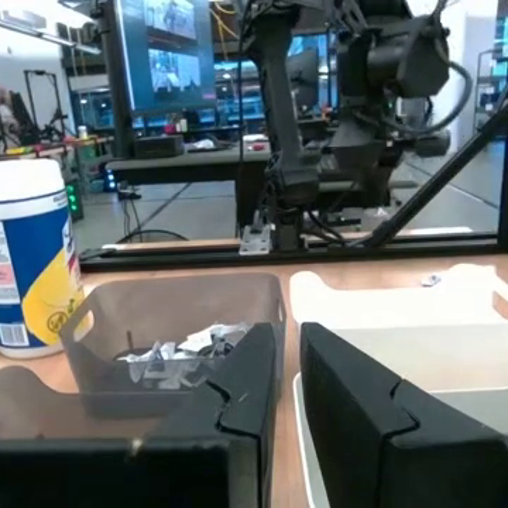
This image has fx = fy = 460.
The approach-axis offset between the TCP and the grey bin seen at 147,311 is thirty-three centimetres.
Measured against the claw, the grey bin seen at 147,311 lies left.
